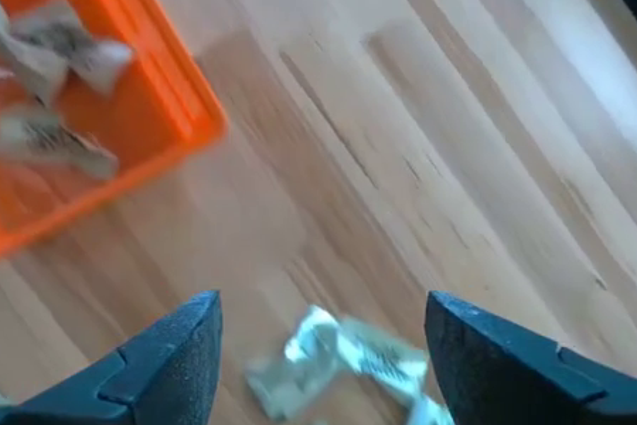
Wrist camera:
**Question:** If this photo were rotated 90 degrees counterclockwise, would the stray packet at (31, 138) end up nearer the top or bottom?
**Answer:** Bottom.

**Question:** Want the stray packet at (31, 138) closer to the image centre? Push it from which side, left or right?
**Answer:** Left.

**Question:** Is the orange bin at (0, 201) closer to the image's left edge than to its right edge?
**Answer:** Yes.

